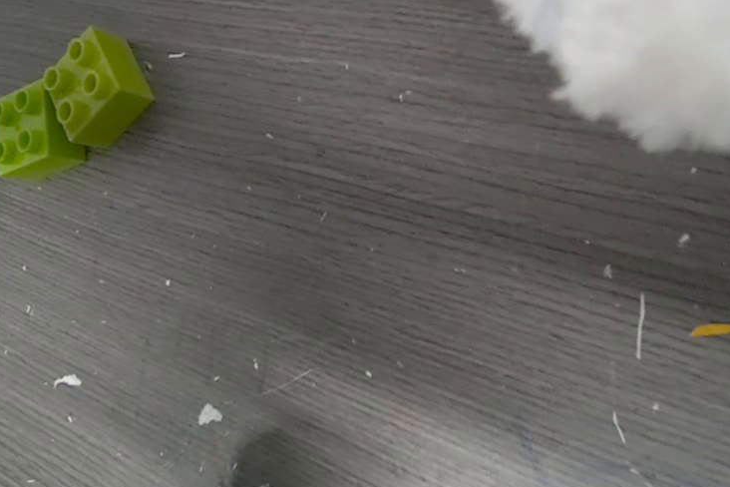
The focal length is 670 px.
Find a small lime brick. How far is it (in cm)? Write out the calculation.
Pixel: (98, 89)
Opposite edges: (60, 124), (132, 52)
Size in pixels = √((132 - 60)² + (124 - 52)²) = 102 px
Real size ≈ 3.8 cm
Depth = focal length × real size / size in pixels = 670 × 3.8 / 102 = 25.0 cm
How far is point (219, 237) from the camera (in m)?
0.25
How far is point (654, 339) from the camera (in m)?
0.18
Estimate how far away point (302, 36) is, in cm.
24.5
